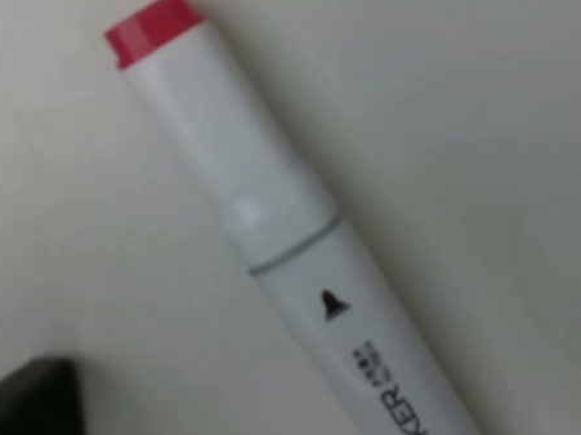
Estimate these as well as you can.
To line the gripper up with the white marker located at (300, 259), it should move 13 millimetres to the left and 26 millimetres up.
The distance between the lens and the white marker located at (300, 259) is 107 millimetres.
